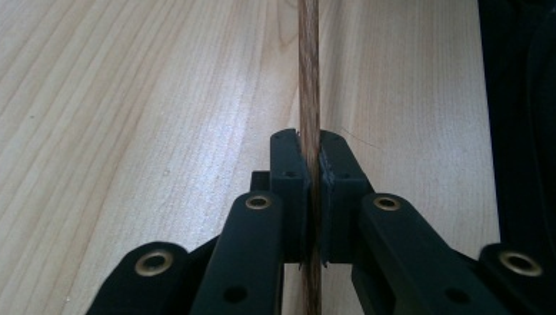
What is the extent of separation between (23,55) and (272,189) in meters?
0.161

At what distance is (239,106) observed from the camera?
0.471 feet

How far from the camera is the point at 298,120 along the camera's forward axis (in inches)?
5.49

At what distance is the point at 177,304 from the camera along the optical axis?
55 mm

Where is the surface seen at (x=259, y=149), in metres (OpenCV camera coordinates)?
(-0.008, -0.003, 0.134)

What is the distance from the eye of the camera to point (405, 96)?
14.3 centimetres

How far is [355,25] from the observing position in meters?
0.162

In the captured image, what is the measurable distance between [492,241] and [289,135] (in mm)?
88

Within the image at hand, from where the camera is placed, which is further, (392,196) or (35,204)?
(35,204)

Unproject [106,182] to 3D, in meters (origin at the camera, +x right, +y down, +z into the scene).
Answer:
(-0.071, 0.010, 0.130)

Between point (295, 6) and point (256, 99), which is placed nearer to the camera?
point (256, 99)

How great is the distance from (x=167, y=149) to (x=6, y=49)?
10.7 cm

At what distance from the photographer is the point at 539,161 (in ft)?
0.537

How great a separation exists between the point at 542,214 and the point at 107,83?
0.227 metres

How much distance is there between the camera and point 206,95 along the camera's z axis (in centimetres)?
14.7

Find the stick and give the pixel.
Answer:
(310, 96)

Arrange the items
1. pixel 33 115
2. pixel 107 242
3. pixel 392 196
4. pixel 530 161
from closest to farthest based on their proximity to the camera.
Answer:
pixel 392 196, pixel 107 242, pixel 33 115, pixel 530 161

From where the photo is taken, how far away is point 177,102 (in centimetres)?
14.5
